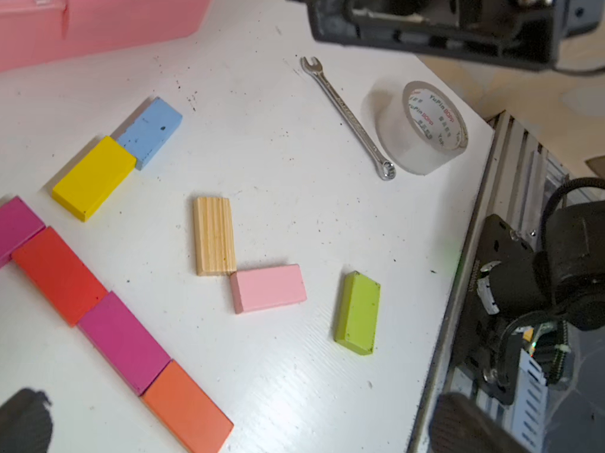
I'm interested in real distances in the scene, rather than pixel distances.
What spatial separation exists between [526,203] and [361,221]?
0.934ft

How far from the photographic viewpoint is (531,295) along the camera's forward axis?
42.0 centimetres

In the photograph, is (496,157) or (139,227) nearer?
(139,227)

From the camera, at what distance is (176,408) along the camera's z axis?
0.260m

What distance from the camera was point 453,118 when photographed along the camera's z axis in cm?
49.2

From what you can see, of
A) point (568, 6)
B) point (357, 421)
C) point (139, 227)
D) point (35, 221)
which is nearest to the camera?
point (568, 6)

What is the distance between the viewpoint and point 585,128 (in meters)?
0.631

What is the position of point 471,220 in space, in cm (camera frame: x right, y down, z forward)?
(19.7, -1.0, 51.5)

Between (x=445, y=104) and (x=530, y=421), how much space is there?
31.8cm

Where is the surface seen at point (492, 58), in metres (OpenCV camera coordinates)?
(0.072, -0.062, 0.161)

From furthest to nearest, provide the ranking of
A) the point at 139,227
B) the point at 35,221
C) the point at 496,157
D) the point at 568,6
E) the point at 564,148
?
the point at 564,148 > the point at 496,157 > the point at 139,227 > the point at 35,221 > the point at 568,6

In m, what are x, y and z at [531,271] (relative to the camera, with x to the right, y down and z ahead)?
(0.212, 0.037, 0.421)

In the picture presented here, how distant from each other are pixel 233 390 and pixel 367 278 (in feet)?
0.491

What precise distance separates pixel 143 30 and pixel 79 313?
230mm

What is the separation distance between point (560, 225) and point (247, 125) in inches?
11.68

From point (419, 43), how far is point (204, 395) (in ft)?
0.769

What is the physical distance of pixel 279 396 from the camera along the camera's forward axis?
31.4 centimetres

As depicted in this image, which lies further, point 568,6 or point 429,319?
point 429,319

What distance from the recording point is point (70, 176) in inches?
10.41

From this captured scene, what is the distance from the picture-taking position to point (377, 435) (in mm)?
349

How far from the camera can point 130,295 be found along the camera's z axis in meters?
0.277

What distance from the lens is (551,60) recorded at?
0.500 ft
